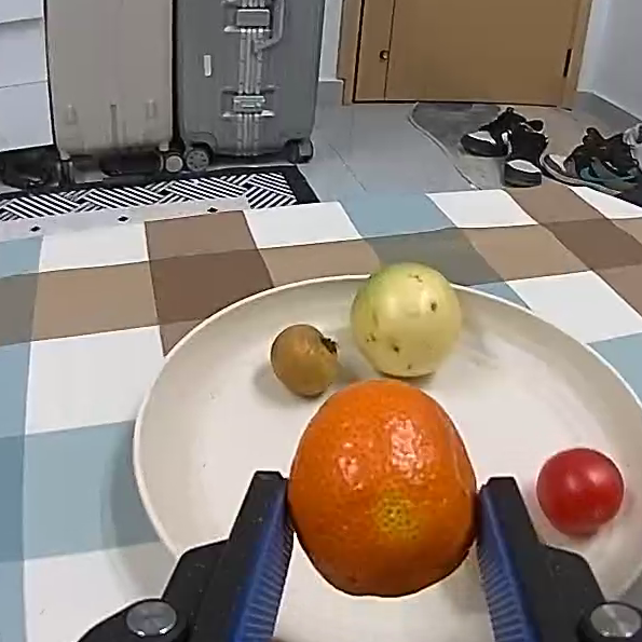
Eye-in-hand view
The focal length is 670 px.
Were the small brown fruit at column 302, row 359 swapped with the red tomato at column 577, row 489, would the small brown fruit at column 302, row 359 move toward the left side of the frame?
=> no
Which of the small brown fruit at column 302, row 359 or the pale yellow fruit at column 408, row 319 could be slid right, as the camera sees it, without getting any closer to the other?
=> the pale yellow fruit
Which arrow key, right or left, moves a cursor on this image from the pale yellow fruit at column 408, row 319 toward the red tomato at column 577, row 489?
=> right
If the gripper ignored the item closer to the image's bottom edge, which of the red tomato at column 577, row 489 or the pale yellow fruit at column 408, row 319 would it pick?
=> the pale yellow fruit
